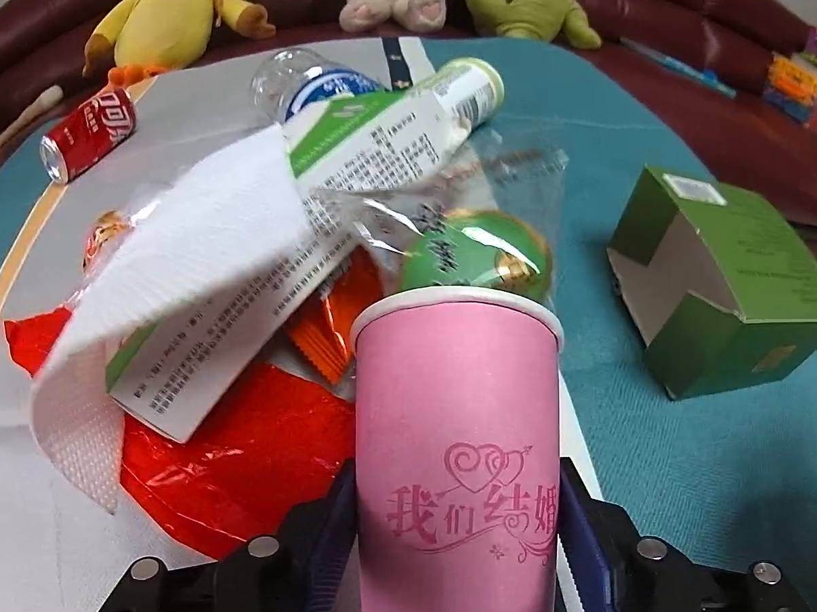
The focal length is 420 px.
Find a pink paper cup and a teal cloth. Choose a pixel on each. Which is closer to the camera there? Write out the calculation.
Pink paper cup: at (457, 367), depth ≈ 9.2 cm
Teal cloth: at (743, 476), depth ≈ 15.9 cm
Comparison: 9.2 < 15.9
Answer: pink paper cup
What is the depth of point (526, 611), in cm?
8.6
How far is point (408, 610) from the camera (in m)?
0.08
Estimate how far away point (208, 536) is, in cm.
10.5
